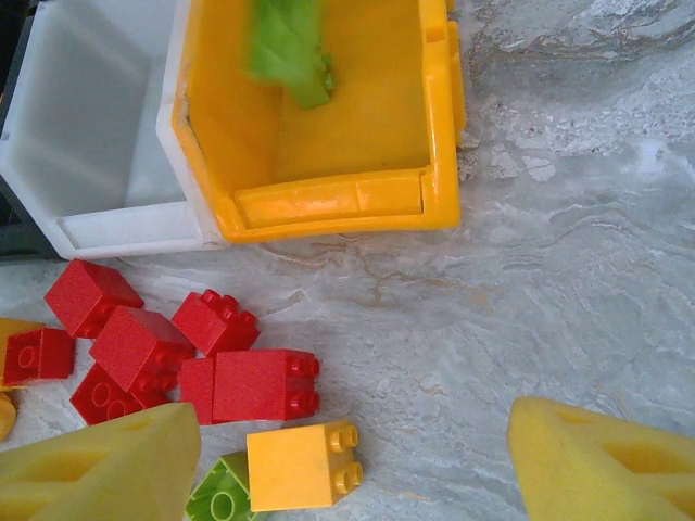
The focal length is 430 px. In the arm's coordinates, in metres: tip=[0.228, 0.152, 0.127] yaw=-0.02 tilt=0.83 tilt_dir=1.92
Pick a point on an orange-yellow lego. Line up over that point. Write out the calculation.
Orange-yellow lego: pixel (302, 466)
Where the gripper would land: (443, 409)
Error right in the picture ≈ -0.055 m
Error up in the picture ≈ -0.021 m
Picture right, in the arm's axes = (cos(yaw), sin(yaw)) = (cos(-0.02), sin(-0.02)) = (1.000, -0.020)
Picture up, in the arm's axes = (-sin(yaw), cos(yaw)) = (0.020, 1.000)
Move = error right * picture right + error up * picture up = -0.055 * (1.000, -0.020) + (-0.021) * (0.020, 1.000) = (-0.055, -0.020) m
Goal = tip + move = (0.228, 0.152) + (-0.055, -0.020) = (0.173, 0.132) m
Distance to move = sqrt((-0.055)^2 + (-0.020)^2) = 0.059 m
Already lined up (within 0.02 m)? 0.059 >= 0.02, so no
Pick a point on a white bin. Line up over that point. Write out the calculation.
White bin: pixel (99, 130)
Where the gripper would land: (443, 409)
Error right in the picture ≈ -0.205 m
Error up in the picture ≈ 0.177 m
Picture right, in the arm's axes = (cos(yaw), sin(yaw)) = (cos(-0.02), sin(-0.02)) = (1.000, -0.020)
Picture up, in the arm's axes = (-sin(yaw), cos(yaw)) = (0.020, 1.000)
Move = error right * picture right + error up * picture up = -0.205 * (1.000, -0.020) + 0.177 * (0.020, 1.000) = (-0.201, 0.181) m
Goal = tip + move = (0.228, 0.152) + (-0.201, 0.181) = (0.027, 0.333) m
Distance to move = sqrt((-0.201)^2 + 0.181^2) = 0.270 m
Already lined up (within 0.02 m)? 0.270 >= 0.02, so no
